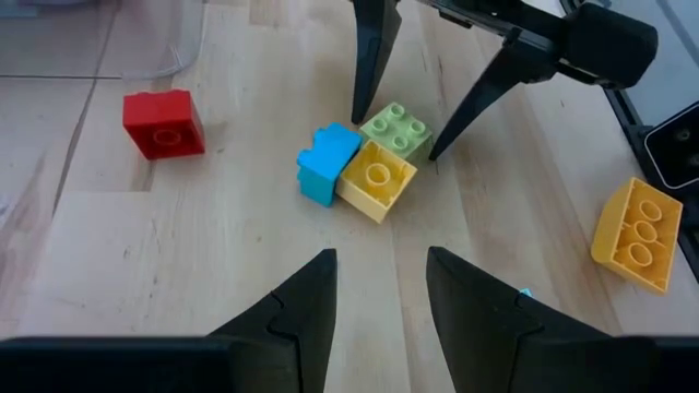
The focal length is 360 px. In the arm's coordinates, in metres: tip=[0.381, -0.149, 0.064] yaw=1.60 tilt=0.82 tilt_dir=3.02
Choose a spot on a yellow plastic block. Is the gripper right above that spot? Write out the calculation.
Yellow plastic block: pixel (635, 241)
Going straight down, the gripper lands at: (349, 305)
Gap right in the picture ≈ 0.157 m
Gap up in the picture ≈ 0.034 m
Picture right, in the arm's axes = (cos(yaw), sin(yaw)) = (cos(1.60), sin(1.60)) = (-0.029, 1.000)
Picture up, in the arm's axes = (-sin(yaw), cos(yaw)) = (-1.000, -0.029)
Move = gap right × picture right + gap up × picture up = 0.157 × (-0.029, 1.000) + 0.034 × (-1.000, -0.029) = (-0.039, 0.156) m
New position = tip + move = (0.381, -0.149) + (-0.039, 0.156) = (0.342, 0.007) m
Length of the move = √((-0.039)² + 0.156²) = 0.161 m
Lined up (within 0.02 m)? 0.161 ≥ 0.02, so no
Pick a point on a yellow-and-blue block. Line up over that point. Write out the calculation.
Yellow-and-blue block: pixel (321, 162)
Going straight down, the gripper lands at: (349, 305)
Gap right in the picture ≈ -0.018 m
Gap up in the picture ≈ 0.065 m
Picture right, in the arm's axes = (cos(yaw), sin(yaw)) = (cos(1.60), sin(1.60)) = (-0.029, 1.000)
Picture up, in the arm's axes = (-sin(yaw), cos(yaw)) = (-1.000, -0.029)
Move = gap right × picture right + gap up × picture up = -0.018 × (-0.029, 1.000) + 0.065 × (-1.000, -0.029) = (-0.064, -0.020) m
New position = tip + move = (0.381, -0.149) + (-0.064, -0.020) = (0.317, -0.169) m
Length of the move = √((-0.064)² + (-0.020)²) = 0.067 m
Lined up already (within 0.02 m)? 0.067 ≥ 0.02, so no
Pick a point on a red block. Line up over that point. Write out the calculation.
Red block: pixel (161, 118)
Going straight down, the gripper lands at: (349, 305)
Gap right in the picture ≈ -0.099 m
Gap up in the picture ≈ 0.084 m
Picture right, in the arm's axes = (cos(yaw), sin(yaw)) = (cos(1.60), sin(1.60)) = (-0.029, 1.000)
Picture up, in the arm's axes = (-sin(yaw), cos(yaw)) = (-1.000, -0.029)
Move = gap right × picture right + gap up × picture up = -0.099 × (-0.029, 1.000) + 0.084 × (-1.000, -0.029) = (-0.081, -0.101) m
New position = tip + move = (0.381, -0.149) + (-0.081, -0.101) = (0.300, -0.250) m
Length of the move = √((-0.081)² + (-0.101)²) = 0.129 m
Lined up already (within 0.02 m)? 0.129 ≥ 0.02, so no
